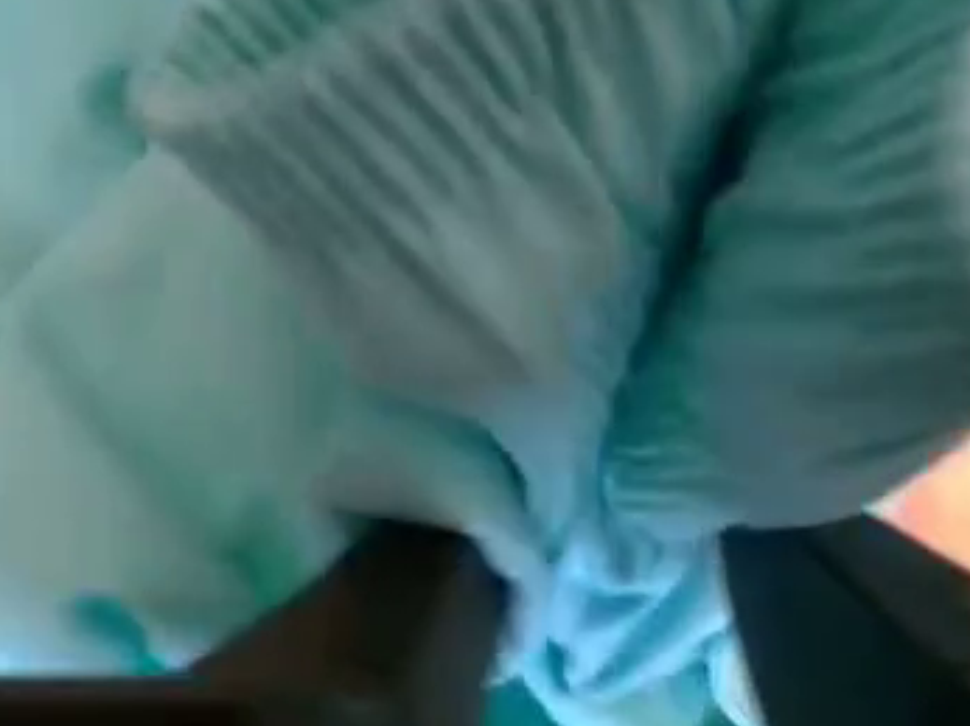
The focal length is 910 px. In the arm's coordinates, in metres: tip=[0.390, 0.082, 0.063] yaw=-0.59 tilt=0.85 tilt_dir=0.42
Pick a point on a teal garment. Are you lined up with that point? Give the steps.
Teal garment: at (606, 590)
Where the gripper would land if lowered vertically: (606, 504)
Error right in the picture ≈ -0.009 m
Error up in the picture ≈ -0.011 m
Picture right, in the arm's axes = (cos(yaw), sin(yaw)) = (cos(-0.59), sin(-0.59)) = (0.831, -0.556)
Picture up, in the arm's axes = (-sin(yaw), cos(yaw)) = (0.556, 0.831)
Move = error right * picture right + error up * picture up = -0.009 * (0.831, -0.556) + (-0.011) * (0.556, 0.831) = (-0.014, -0.004) m
Target = tip + move = (0.390, 0.082) + (-0.014, -0.004) = (0.376, 0.078) m
Length of the move = sqrt((-0.014)^2 + (-0.004)^2) = 0.015 m
Lined up (within 0.02 m)? 0.015 < 0.02, so yes
